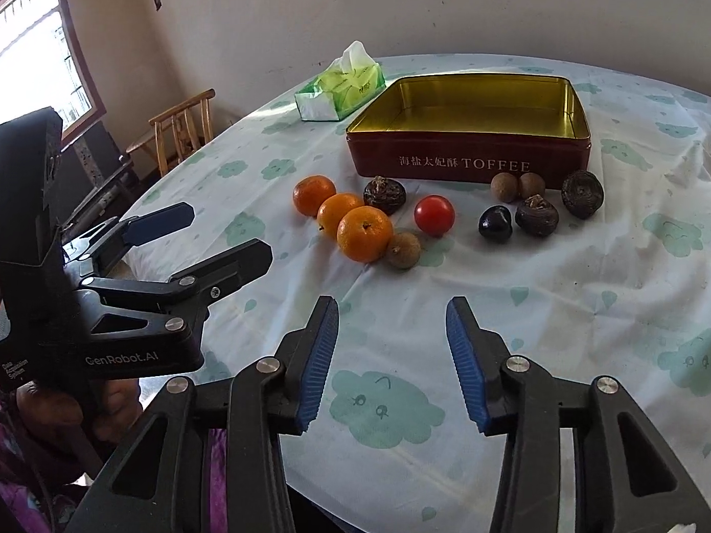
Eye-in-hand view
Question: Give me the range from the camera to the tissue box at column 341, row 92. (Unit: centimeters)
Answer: 44.5 cm.

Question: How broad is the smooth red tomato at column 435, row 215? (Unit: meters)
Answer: 0.032 m.

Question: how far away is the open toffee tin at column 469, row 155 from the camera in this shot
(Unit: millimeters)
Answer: 267 mm.

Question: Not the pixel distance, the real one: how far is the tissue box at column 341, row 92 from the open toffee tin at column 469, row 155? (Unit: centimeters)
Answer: 26.9 cm.

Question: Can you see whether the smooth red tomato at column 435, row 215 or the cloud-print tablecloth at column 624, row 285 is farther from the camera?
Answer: The smooth red tomato.

